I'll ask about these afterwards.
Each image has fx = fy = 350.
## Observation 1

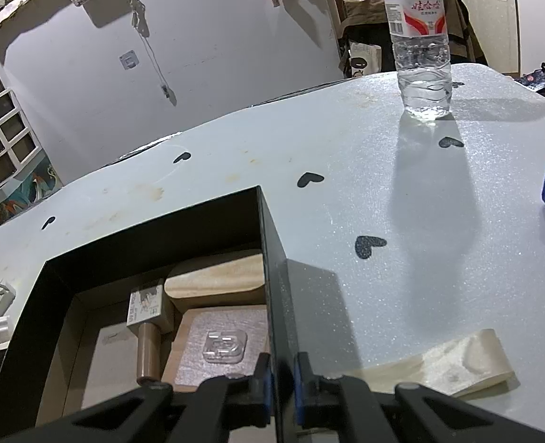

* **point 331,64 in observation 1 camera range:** 109.4 centimetres.
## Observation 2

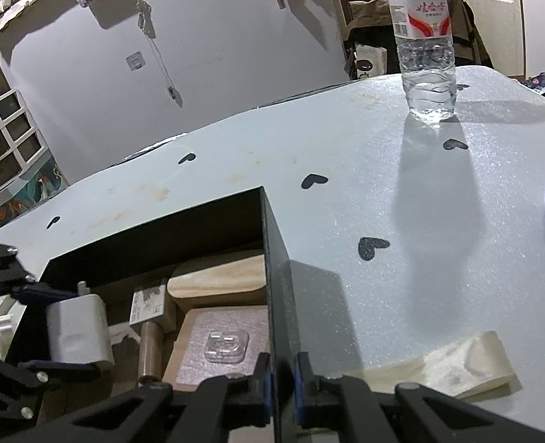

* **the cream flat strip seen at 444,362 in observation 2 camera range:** 16.1 centimetres.
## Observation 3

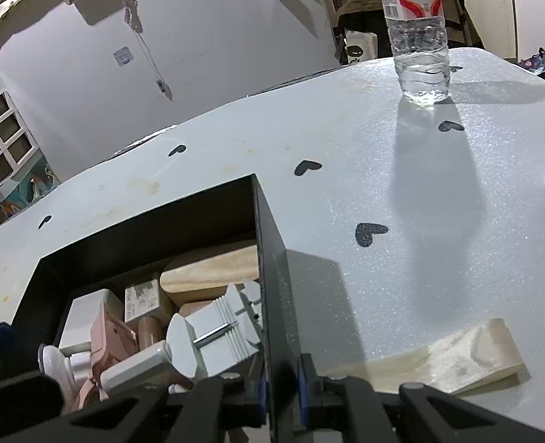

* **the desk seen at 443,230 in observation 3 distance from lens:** 22.7 centimetres.
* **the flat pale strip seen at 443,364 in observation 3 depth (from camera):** 15.2 centimetres.
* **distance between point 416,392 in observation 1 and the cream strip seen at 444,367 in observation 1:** 10.5 centimetres.
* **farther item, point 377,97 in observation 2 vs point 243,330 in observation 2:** Point 377,97 in observation 2.
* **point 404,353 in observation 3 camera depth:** 17.0 centimetres.
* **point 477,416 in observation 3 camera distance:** 6.2 centimetres.
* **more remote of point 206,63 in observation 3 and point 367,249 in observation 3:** Point 206,63 in observation 3.
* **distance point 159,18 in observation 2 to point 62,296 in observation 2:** 103.5 centimetres.
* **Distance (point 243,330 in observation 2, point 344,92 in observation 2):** 43.2 centimetres.
